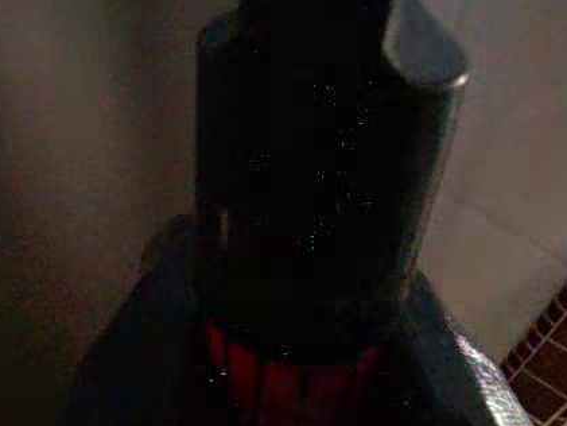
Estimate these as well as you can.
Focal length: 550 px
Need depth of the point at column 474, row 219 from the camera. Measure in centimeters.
51.6 cm
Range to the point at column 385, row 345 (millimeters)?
64 mm
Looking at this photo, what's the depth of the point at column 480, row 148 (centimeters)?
48.0 cm
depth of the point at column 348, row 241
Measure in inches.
2.2 in
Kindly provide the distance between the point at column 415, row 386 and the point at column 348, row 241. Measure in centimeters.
1.9 cm
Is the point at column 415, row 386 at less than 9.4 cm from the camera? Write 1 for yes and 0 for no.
1
